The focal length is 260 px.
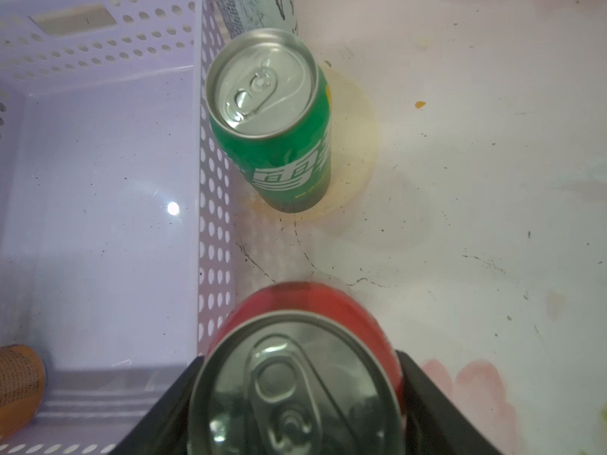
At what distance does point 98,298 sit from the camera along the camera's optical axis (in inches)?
8.83

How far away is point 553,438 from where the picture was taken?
0.582 feet

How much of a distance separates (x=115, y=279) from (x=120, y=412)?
0.101m

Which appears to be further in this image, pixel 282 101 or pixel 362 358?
pixel 282 101

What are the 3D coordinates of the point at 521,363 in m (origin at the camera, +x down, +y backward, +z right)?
(0.090, -0.187, 0.155)

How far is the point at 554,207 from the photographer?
20.4 cm

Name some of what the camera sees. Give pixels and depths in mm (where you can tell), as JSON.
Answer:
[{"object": "green can", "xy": [273, 130], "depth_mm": 115}, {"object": "upright red can", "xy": [292, 299]}]

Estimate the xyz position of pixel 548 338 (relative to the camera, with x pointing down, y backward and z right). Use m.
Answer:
(0.074, -0.188, 0.176)

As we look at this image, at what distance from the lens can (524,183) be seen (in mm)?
210

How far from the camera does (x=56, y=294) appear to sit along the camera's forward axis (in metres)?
0.229

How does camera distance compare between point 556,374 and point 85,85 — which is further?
point 85,85

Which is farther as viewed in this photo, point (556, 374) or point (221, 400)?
point (556, 374)

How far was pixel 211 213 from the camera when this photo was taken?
0.166 meters

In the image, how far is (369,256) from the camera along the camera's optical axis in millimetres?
210

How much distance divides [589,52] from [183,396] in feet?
1.217

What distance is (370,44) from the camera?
0.248 m

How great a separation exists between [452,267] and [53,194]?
375mm

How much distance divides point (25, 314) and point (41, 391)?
2.72 inches
